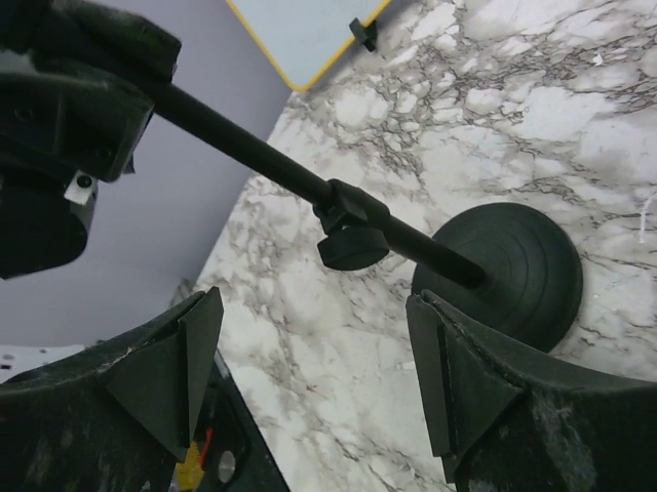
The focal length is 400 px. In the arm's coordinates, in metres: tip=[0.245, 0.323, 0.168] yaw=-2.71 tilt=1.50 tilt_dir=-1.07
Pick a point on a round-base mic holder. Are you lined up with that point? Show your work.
Round-base mic holder: at (528, 297)
Going straight down, the gripper lands at: (511, 381)
Offset right in the image ≈ 0.028 m
Offset up in the image ≈ 0.038 m
Image right, in the arm's axes = (cos(yaw), sin(yaw)) = (cos(-2.71), sin(-2.71)) = (-0.908, -0.418)
Image up, in the arm's axes = (-sin(yaw), cos(yaw)) = (0.418, -0.908)
Move = offset right × image right + offset up × image up = 0.028 × (-0.908, -0.418) + 0.038 × (0.418, -0.908) = (-0.010, -0.046) m
Goal = tip + move = (0.245, 0.323) + (-0.010, -0.046) = (0.235, 0.277) m
Length of the move = √((-0.010)² + (-0.046)²) = 0.047 m
Lined up (within 0.02 m)? 0.047 ≥ 0.02, so no
